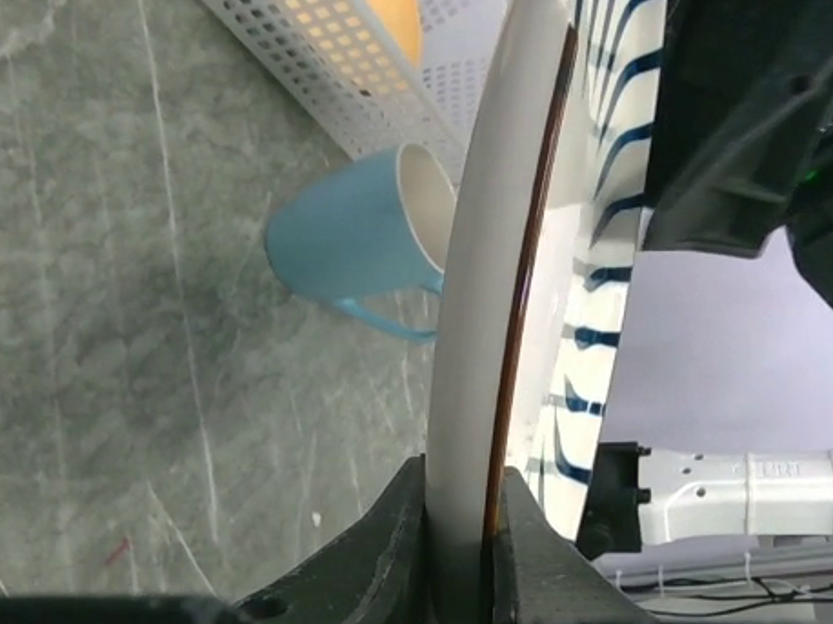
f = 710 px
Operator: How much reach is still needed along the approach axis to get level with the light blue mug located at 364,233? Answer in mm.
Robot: 244 millimetres.
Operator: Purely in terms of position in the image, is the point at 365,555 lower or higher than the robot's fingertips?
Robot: Lower.
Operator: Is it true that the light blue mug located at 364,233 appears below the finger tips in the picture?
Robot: No.
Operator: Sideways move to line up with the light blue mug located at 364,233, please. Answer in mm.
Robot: 73 millimetres to the left.
